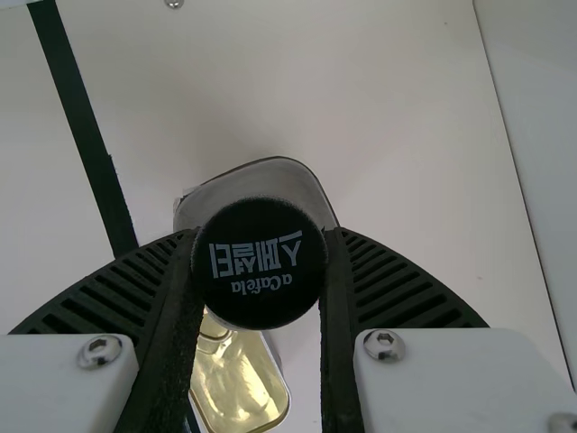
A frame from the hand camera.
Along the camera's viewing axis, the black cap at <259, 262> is 9.5 centimeters out.
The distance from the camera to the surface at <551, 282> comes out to 29.2 centimeters.
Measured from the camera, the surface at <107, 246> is 25.5 centimeters away.
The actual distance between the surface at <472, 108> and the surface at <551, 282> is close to 15.9 centimeters.
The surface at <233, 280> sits 9.6 centimeters from the camera.
